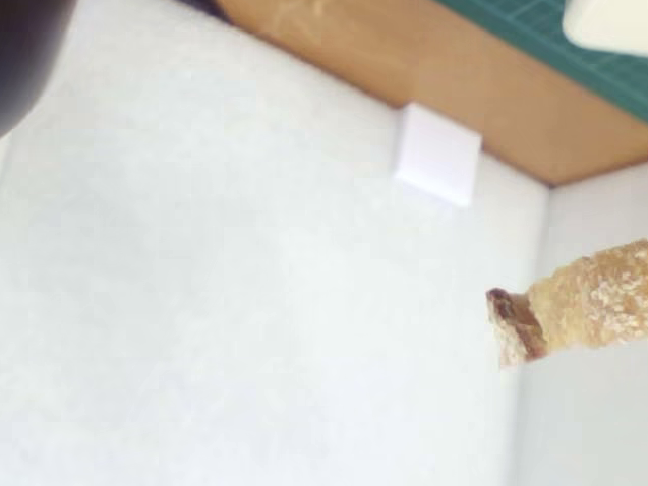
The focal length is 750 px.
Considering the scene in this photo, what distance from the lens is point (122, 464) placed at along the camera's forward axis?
0.466 metres

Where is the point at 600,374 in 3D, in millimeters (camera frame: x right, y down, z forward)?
(209, 100, 584)

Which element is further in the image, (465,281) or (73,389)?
(465,281)

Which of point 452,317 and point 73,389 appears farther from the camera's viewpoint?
point 452,317

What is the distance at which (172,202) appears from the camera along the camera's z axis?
508 mm

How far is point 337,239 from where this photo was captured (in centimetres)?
56.9

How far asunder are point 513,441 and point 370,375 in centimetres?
15.1

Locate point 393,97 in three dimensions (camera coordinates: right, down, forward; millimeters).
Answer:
(57, -121, 634)

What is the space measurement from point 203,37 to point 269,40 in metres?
0.072

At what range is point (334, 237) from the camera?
0.568m

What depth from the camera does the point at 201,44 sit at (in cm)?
53.7

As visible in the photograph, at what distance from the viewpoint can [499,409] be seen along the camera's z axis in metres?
0.625

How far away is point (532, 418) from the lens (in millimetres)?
622

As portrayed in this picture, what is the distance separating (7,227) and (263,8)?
0.811ft

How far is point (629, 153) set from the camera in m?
0.637

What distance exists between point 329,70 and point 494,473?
0.354 metres

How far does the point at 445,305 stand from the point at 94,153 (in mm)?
300

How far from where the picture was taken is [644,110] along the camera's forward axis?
577mm

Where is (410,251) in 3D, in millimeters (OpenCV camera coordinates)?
(69, 7, 602)

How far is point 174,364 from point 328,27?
273 mm

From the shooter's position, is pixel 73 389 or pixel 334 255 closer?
pixel 73 389
